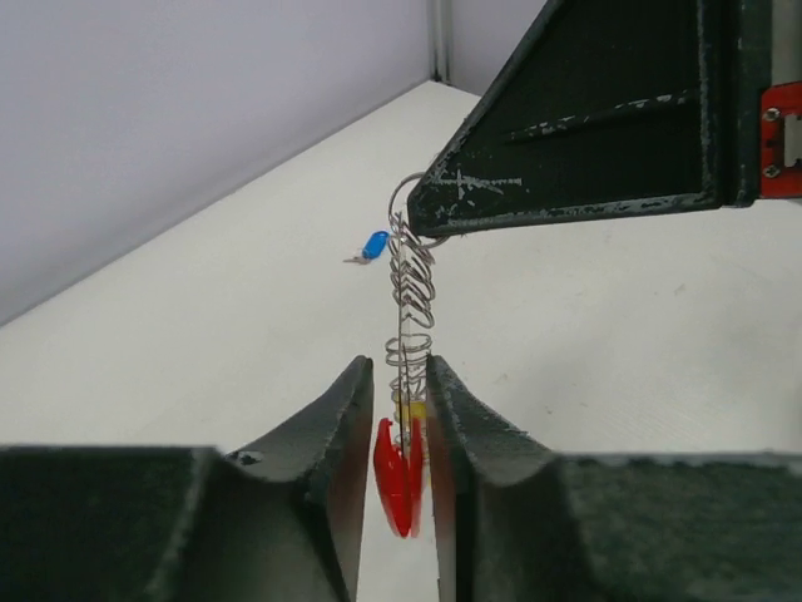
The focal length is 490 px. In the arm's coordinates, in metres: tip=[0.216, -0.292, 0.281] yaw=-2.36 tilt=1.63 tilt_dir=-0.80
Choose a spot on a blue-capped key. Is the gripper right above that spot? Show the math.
Blue-capped key: pixel (374, 247)
Where the gripper would land: (437, 587)
Offset right in the picture ≈ -0.059 m
Offset up in the picture ≈ 0.351 m
Picture right, in the arm's axes = (cos(yaw), sin(yaw)) = (cos(-2.36), sin(-2.36)) = (-0.710, -0.704)
Picture up, in the arm's axes = (-sin(yaw), cos(yaw)) = (0.704, -0.710)
Move = offset right × picture right + offset up × picture up = -0.059 × (-0.710, -0.704) + 0.351 × (0.704, -0.710) = (0.289, -0.208) m
New position = tip + move = (0.216, -0.292) + (0.289, -0.208) = (0.505, -0.500) m
Distance to move = √(0.289² + (-0.208)²) = 0.356 m
Lined up (within 0.02 m)? 0.356 ≥ 0.02, so no
